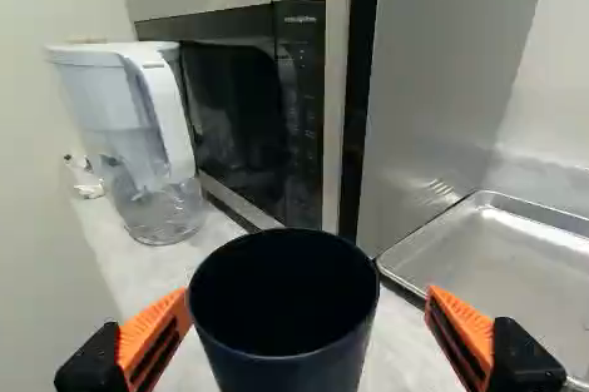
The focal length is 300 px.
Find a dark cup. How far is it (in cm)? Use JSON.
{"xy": [282, 302], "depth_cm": 19.9}
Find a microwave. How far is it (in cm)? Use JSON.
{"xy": [351, 58], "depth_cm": 21.9}
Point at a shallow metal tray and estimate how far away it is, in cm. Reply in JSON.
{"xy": [568, 274], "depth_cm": 38.0}
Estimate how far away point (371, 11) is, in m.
0.21
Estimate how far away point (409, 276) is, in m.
0.38
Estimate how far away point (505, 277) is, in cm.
38.1
